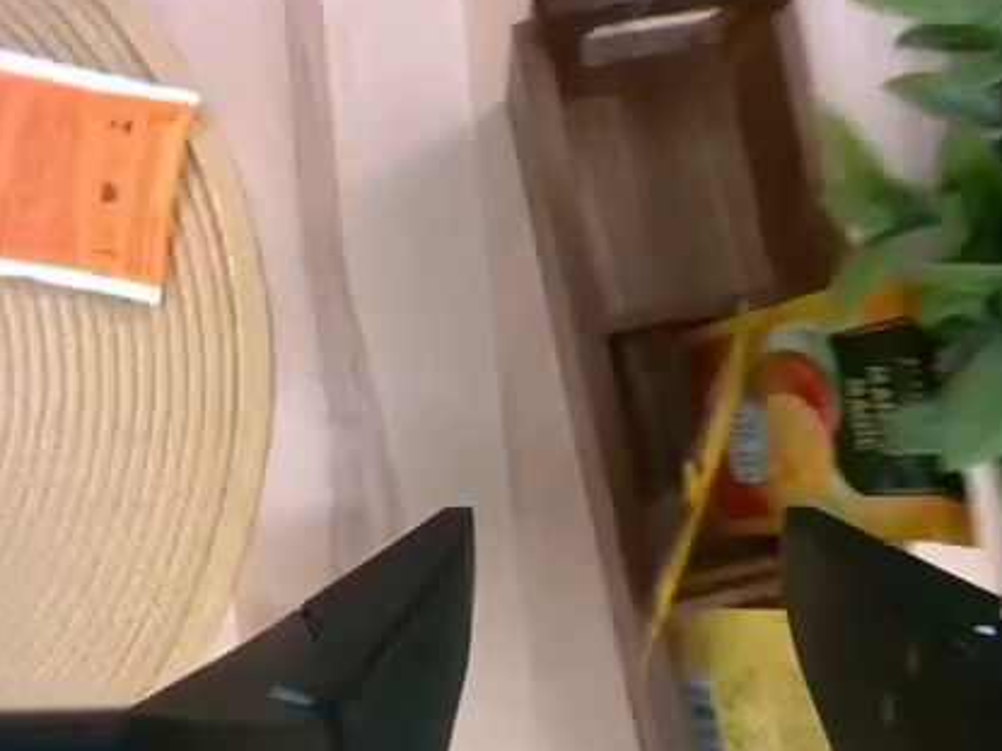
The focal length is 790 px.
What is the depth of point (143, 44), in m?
0.236
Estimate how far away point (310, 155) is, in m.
0.243
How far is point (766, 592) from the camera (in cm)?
20.9
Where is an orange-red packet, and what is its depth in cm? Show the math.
Pixel: (35, 146)
Edge pixels: (12, 274), (48, 62)
Size in pixels = √((48 - 12)² + (274 - 62)²) = 215 px
Physical size ≈ 6.4 cm
Distance from the camera = focal length · physical size / size in pixels = 790 · 6.4 / 215 = 23.5 cm
